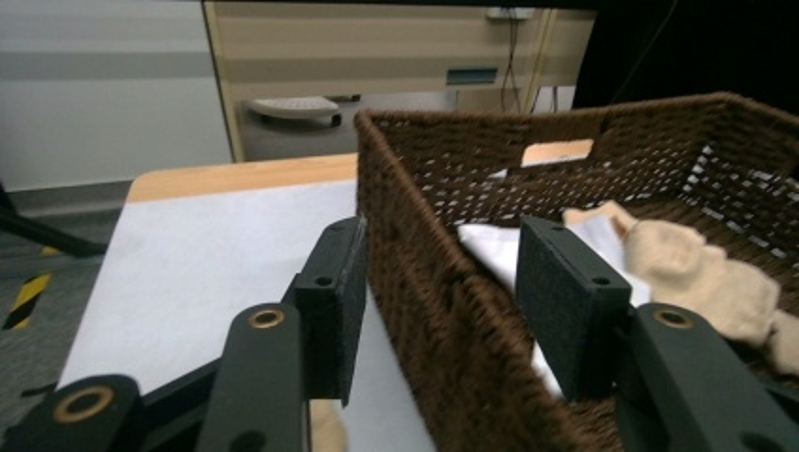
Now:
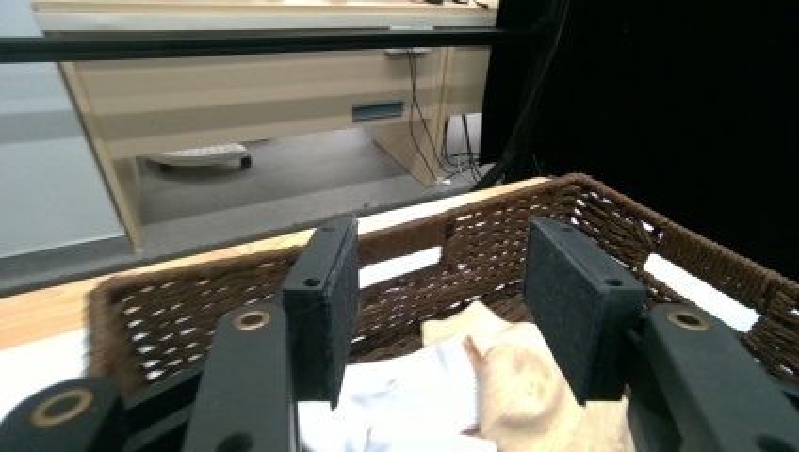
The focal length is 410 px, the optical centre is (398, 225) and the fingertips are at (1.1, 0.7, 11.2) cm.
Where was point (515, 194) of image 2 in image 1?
[664, 103]
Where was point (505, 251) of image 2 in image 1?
[645, 158]
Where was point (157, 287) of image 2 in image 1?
[392, 123]
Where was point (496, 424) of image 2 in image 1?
[647, 273]
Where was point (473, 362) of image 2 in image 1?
[619, 234]
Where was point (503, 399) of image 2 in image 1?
[653, 255]
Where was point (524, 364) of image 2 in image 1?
[669, 237]
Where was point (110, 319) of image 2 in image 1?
[381, 136]
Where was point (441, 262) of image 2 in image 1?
[590, 157]
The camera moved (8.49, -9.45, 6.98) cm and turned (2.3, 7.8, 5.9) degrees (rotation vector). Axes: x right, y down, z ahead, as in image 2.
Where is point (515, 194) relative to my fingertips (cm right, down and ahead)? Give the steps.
Match in image 1: (664, 103)
Lens distortion: small
Corrected for the turn = (664, 103) rotated by (-2.3, -7.8, -5.9) degrees = (577, 107)
Shift in y = 107 - 194 = -87 px
Pixels from centre = 107 - 225 = -118 px
Depth = (focal length * move down - pixels from centre * move ahead) / shift = (410 * (-9.45) - (-118) * 6.98) / (-87) = (-3874.5 - (-823.64)) / (-87) = -3050.86 / (-87) = 35.1 cm
Right of the camera = (x - centre x) * depth / focal length = (515 - 398) * 35.1 / 410 = 10.0 cm
Down from the camera = (y - centre y) * depth / focal length = (194 - 225) * 35.1 / 410 = -2.7 cm
From the fingertips = (right, down, depth) - fingertips = (10.0, -2.7, 35.1) - (1.1, 0.7, 11.2) = (8.9, -3.4, 23.9) cm
Would the fingertips close on that exact spot? no
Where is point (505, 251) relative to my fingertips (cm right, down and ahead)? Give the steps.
Match in image 1: (645, 158)
Lens distortion: small
Corrected for the turn = (645, 158) rotated by (-2.3, -7.8, -5.9) degrees = (567, 158)
Shift in y = 158 - 251 = -93 px
Pixels from centre = 158 - 225 = -67 px
Depth = (focal length * move down - pixels from centre * move ahead) / shift = (410 * (-9.45) - (-67) * 6.98) / (-93) = (-3874.5 - (-467.66)) / (-93) = -3406.84 / (-93) = 36.6 cm
Right of the camera: about 9.7 cm
Down from the camera: about 2.4 cm
From the fingertips = (right, down, depth) - fingertips = (9.7, 2.4, 36.6) - (1.1, 0.7, 11.2) = (8.6, 1.7, 25.4) cm
Would the fingertips close on that exact spot? no
